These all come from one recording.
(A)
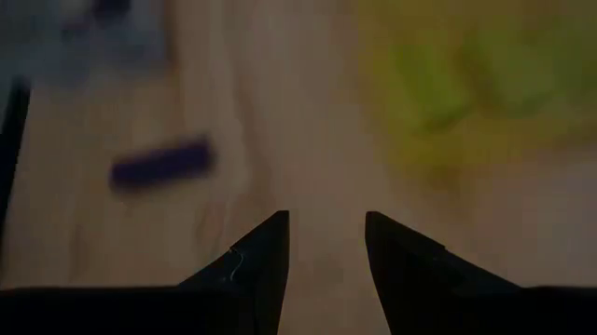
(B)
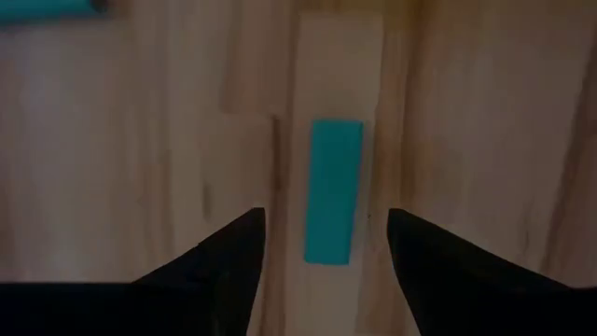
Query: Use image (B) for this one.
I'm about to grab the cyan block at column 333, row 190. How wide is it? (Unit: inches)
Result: Probably around 1.0 inches.
